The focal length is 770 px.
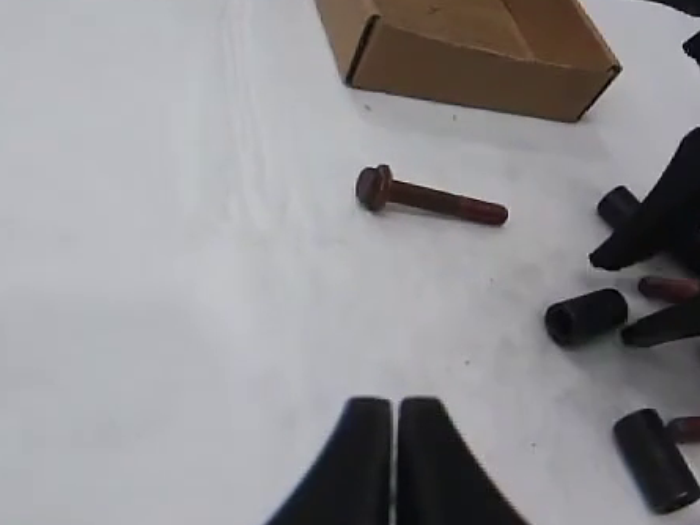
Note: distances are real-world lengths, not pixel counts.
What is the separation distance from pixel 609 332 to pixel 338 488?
0.27 m

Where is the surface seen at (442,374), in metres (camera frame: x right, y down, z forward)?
(0.034, 0.042, 0.287)

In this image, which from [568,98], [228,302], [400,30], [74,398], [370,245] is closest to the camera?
[74,398]

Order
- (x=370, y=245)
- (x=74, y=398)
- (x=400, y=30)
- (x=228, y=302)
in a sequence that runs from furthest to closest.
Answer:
(x=400, y=30), (x=370, y=245), (x=228, y=302), (x=74, y=398)

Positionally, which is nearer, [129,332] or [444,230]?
[129,332]

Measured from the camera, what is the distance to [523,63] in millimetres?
398

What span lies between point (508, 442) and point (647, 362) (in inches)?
3.61

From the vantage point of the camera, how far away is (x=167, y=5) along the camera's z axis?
0.38m

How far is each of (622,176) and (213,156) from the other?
0.762ft

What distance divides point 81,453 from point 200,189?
11.7 cm

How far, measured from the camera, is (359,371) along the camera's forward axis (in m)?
0.27

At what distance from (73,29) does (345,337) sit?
18.4 centimetres

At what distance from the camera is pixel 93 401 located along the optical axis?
0.23 m

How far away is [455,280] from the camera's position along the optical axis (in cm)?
32.2

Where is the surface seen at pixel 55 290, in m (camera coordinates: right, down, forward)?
(-0.094, 0.009, 0.254)

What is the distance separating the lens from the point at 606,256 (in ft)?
1.11

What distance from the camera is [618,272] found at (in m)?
0.37

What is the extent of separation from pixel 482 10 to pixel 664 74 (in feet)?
0.48

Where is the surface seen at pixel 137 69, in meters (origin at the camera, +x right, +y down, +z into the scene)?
(-0.091, -0.083, 0.338)

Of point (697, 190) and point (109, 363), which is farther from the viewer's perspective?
point (697, 190)

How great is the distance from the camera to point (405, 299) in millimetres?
305

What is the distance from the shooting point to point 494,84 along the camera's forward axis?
1.331 ft

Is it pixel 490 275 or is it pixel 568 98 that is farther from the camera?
pixel 568 98
